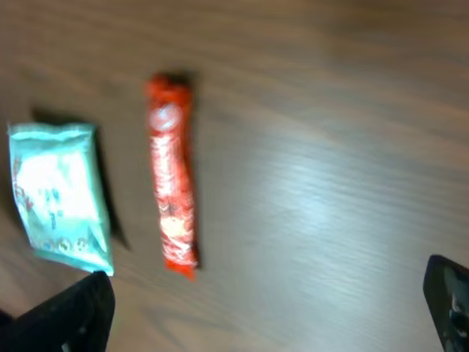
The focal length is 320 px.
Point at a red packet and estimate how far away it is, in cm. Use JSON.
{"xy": [169, 93], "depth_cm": 19.1}
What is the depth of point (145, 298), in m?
0.31
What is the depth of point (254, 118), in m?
0.18
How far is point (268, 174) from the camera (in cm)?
19.5
